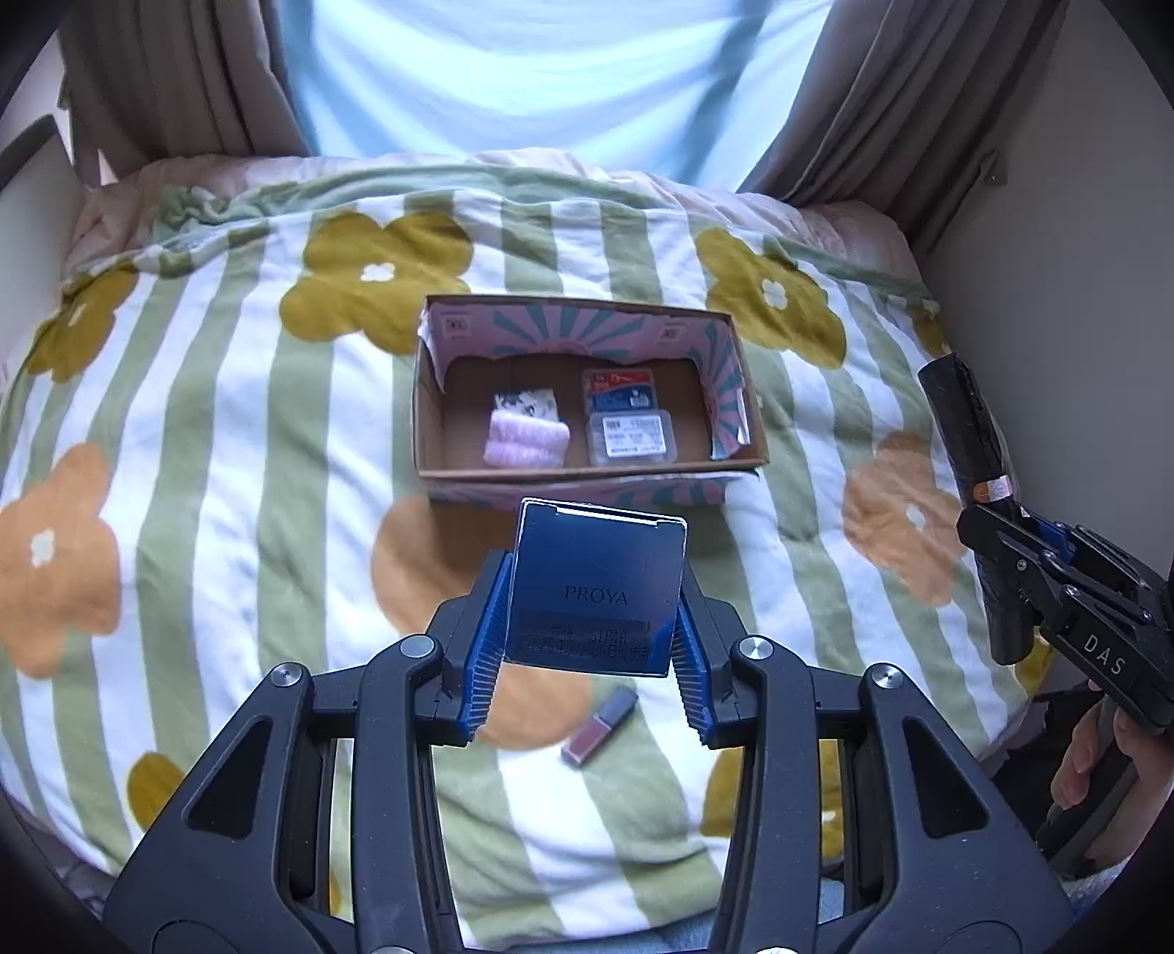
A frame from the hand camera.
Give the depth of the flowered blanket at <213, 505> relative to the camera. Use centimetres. Depth: 35.5 centimetres.
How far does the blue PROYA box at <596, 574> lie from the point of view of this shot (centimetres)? Looks like 9.8 centimetres.
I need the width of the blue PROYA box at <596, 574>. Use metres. Something like 0.038 metres.
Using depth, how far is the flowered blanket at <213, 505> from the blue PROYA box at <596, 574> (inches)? Just about 18.7 inches.
